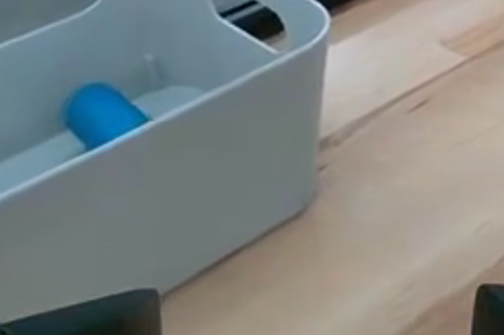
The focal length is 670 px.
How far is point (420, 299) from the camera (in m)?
0.247
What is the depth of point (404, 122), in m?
0.325
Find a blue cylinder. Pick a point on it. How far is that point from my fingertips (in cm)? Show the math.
Where the fingertips would meet: pixel (315, 319), depth ≈ 11.0 cm
Blue cylinder: pixel (103, 114), depth ≈ 31.5 cm
Ahead = object depth - fingertip depth = 31.5 - 11.0 = 20.5 cm
Right of the fingertips ≈ -8.1 cm
Down from the fingertips ≈ -6.1 cm
Distance = √(ahead² + right² + down²) = √(20.5² + (-8.1)² + (-6.1)²) = 22.9 cm
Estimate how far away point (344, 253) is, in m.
0.266
